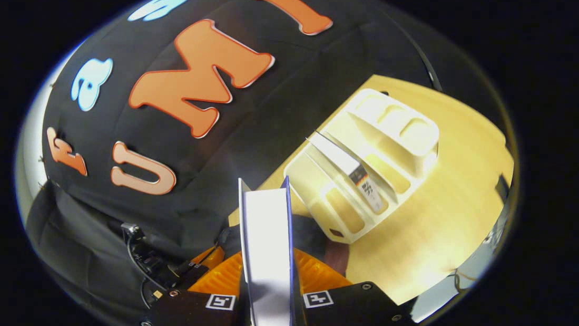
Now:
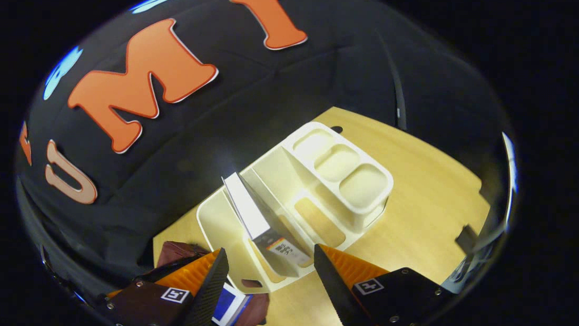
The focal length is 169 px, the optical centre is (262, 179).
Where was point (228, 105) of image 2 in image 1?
[289, 84]
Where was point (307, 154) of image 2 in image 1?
[368, 114]
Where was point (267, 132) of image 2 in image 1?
[325, 103]
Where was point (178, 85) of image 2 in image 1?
[244, 73]
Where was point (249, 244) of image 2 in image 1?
[327, 199]
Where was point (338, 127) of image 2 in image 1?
[385, 92]
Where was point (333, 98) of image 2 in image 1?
[372, 68]
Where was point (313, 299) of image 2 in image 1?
[390, 243]
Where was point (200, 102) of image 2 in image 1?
[265, 84]
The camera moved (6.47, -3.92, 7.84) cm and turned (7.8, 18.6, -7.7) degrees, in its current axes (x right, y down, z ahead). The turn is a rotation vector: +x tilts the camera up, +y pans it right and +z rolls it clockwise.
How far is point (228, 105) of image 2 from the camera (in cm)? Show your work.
Same point in image 1: (289, 84)
Lens distortion: too large to triangulate
Depth by eye ≈ 41.5 cm
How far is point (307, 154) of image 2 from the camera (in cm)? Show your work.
Same point in image 1: (368, 114)
Lens distortion: too large to triangulate
Depth by eye ≈ 33.0 cm
